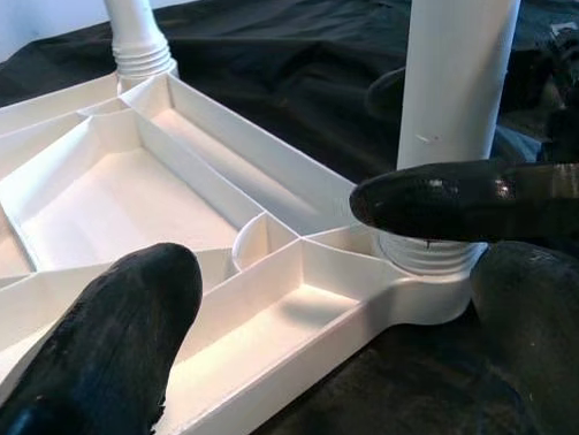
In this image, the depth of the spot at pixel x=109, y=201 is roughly thirty-one centimetres.
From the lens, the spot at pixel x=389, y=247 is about twenty-one centimetres away.
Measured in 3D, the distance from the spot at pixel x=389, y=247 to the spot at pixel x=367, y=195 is five centimetres.
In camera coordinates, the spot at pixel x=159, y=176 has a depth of thirty-two centimetres.
